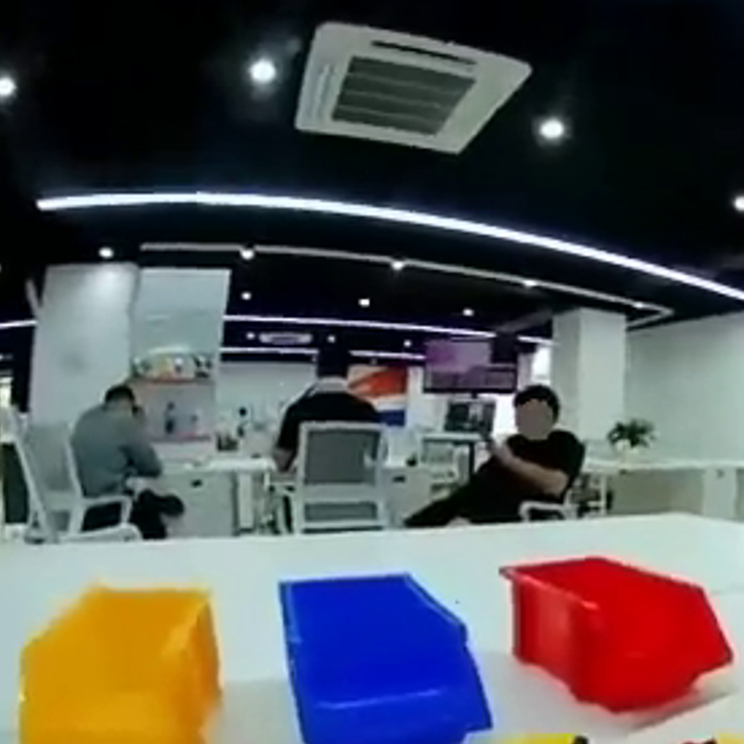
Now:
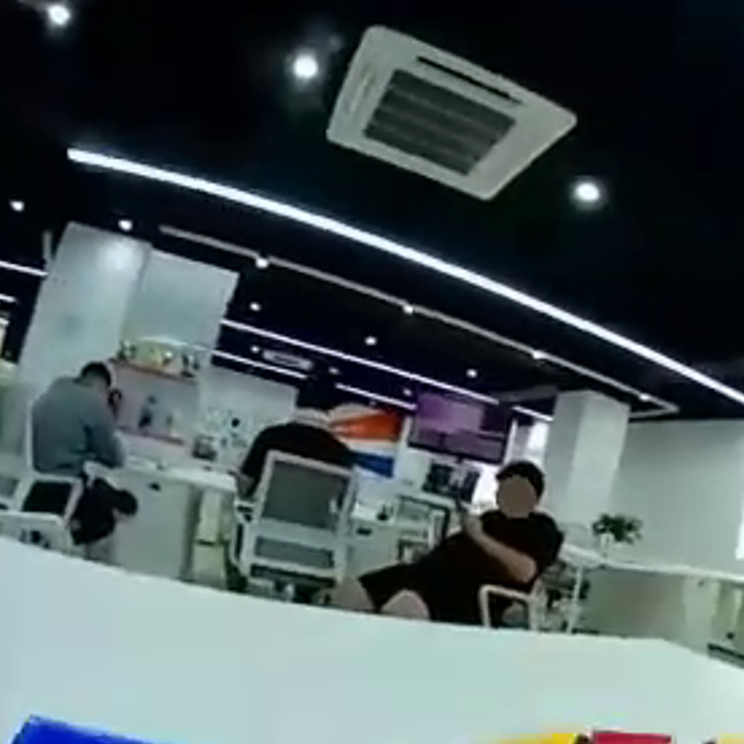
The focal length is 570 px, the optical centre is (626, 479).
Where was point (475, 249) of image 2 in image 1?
[454, 199]
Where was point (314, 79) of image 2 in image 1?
[273, 80]
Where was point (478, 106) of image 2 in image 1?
[436, 73]
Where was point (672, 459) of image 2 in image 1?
[675, 360]
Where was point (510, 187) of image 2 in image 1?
[478, 138]
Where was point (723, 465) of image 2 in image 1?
[724, 358]
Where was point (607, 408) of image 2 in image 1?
[605, 321]
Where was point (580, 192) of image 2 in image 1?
[545, 131]
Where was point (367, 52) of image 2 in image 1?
[322, 47]
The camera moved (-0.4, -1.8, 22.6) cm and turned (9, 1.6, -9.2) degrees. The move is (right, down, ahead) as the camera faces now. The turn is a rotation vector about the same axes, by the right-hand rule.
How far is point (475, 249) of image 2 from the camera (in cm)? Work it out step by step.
Match in image 1: (454, 199)
Lens distortion: too large to triangulate
Depth by eye ≈ 360.3 cm
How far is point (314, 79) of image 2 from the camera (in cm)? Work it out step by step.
Match in image 1: (273, 80)
Lens distortion: too large to triangulate
Depth by eye ≈ 183.9 cm
